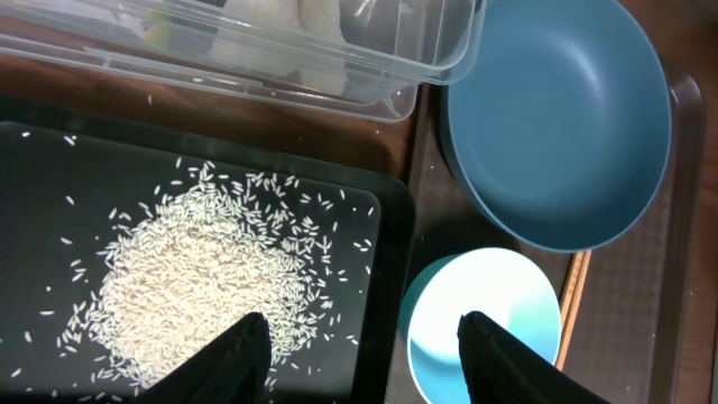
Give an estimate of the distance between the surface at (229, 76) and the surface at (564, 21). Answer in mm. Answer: 267 mm
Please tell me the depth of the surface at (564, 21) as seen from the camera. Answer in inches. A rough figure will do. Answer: 12 in
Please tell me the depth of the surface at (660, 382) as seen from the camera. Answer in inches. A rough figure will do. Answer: 14 in
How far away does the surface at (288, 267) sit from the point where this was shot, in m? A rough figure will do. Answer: 0.25 m
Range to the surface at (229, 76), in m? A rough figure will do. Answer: 0.24 m
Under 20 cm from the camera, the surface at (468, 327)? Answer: yes
